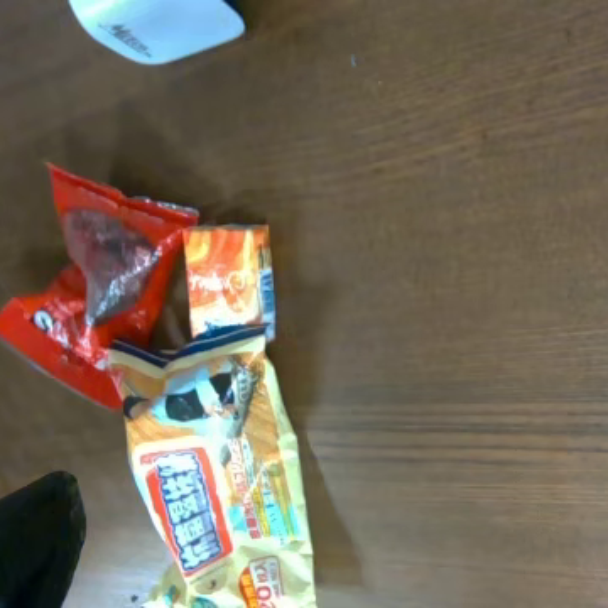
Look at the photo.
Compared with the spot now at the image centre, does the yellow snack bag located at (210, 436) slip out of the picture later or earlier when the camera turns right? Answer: earlier
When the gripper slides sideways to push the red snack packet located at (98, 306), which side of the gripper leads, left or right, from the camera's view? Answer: left
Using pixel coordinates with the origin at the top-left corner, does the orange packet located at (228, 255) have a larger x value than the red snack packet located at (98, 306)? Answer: yes
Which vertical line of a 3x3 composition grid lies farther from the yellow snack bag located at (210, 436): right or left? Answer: right
